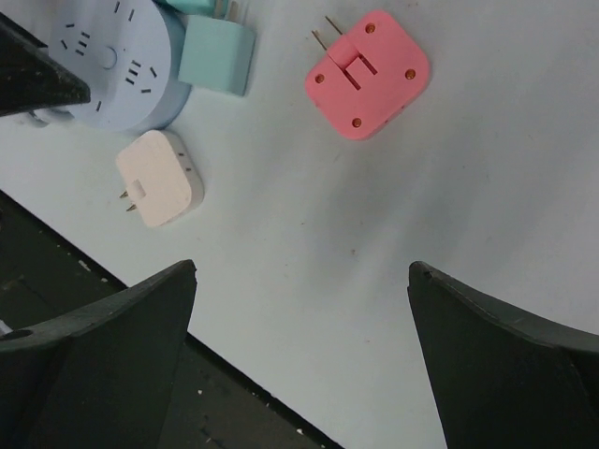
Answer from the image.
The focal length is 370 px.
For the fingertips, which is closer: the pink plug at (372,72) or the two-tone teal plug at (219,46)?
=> The pink plug.
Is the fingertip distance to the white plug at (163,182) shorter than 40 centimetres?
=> Yes.
